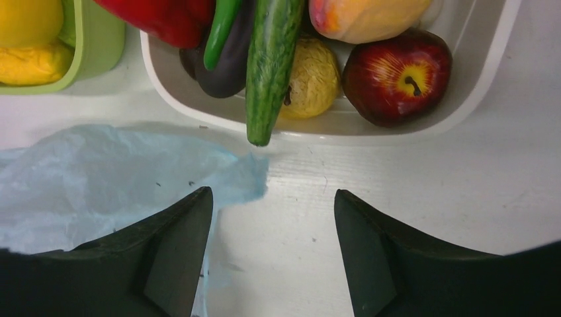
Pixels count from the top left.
If a plate must go to the left of both the eggplant at (x=221, y=80) and the red apple at (x=398, y=67) in the image, which one must it go beside, the eggplant at (x=221, y=80) or the red apple at (x=398, y=67)?
the eggplant
If the arm slides the eggplant at (x=221, y=80) to the right in the image, does that move it toward or away from the red apple at (x=398, y=67)?
toward
